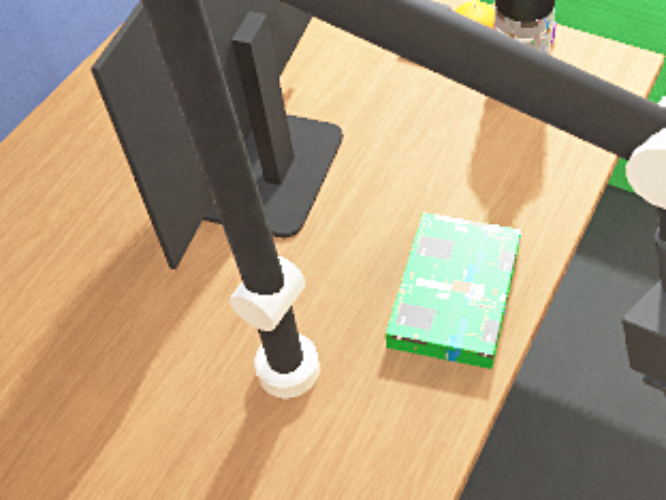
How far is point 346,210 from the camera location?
134.7 cm

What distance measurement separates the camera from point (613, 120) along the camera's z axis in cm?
62.6

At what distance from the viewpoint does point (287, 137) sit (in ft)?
4.440

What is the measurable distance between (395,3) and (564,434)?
1.344 metres

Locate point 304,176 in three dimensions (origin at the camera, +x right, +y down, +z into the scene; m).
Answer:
(-0.040, -0.107, 1.379)

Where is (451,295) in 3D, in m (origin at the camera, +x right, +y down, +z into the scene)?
(0.152, 0.058, 1.203)

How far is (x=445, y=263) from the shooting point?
123.3 cm

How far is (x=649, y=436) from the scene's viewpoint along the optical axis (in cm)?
178.9

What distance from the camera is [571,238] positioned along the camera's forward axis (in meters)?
1.281

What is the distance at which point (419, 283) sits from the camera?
1.220 m

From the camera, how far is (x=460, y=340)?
116.4cm

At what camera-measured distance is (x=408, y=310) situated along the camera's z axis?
3.927 ft

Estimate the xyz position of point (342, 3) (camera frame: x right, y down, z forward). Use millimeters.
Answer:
(7, -169, 645)
